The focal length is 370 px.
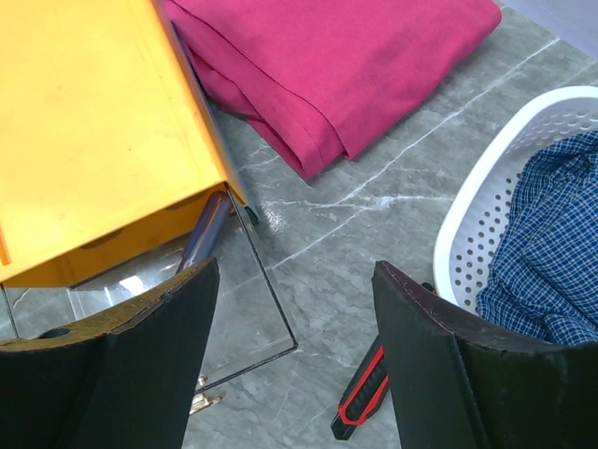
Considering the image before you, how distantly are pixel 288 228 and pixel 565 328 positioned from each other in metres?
0.255

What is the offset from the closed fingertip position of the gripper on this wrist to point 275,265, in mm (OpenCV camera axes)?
(-25, 24, 218)

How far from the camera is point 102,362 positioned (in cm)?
6.7

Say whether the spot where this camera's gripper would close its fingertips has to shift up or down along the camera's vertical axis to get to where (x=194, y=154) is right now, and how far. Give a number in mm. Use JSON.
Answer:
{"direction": "up", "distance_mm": 62}

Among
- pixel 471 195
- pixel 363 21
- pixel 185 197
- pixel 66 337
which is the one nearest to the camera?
pixel 66 337

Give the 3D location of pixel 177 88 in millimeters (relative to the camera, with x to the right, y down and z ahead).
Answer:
(-86, -89, 244)

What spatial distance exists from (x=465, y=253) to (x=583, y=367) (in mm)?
343

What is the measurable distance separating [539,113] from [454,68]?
130mm

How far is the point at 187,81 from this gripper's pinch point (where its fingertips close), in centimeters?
16.9

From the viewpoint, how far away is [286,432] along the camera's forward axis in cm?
33.9

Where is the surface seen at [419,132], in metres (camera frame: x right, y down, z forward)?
(0.120, -0.095, 0.388)

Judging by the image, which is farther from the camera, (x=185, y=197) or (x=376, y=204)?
(x=376, y=204)

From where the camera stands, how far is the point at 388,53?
357 mm

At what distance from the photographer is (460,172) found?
379 mm

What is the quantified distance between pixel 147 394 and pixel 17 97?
0.259 meters

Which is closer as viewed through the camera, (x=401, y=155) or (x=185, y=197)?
(x=185, y=197)

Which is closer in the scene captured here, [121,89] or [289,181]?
[121,89]

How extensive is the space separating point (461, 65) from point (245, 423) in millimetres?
429

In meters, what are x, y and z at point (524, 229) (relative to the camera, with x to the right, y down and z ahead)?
(0.204, 0.007, 0.340)

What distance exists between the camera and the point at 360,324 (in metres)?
0.355

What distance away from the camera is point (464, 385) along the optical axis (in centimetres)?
6.1

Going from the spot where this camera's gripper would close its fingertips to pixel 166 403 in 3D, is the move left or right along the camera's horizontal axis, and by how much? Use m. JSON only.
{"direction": "left", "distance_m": 0.032}

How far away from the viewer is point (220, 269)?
1.208 ft

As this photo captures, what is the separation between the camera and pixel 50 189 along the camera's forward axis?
0.770 feet

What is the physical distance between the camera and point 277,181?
0.383 meters

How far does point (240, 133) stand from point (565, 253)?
326 mm

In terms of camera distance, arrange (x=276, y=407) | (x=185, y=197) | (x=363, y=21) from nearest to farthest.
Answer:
(x=185, y=197), (x=276, y=407), (x=363, y=21)
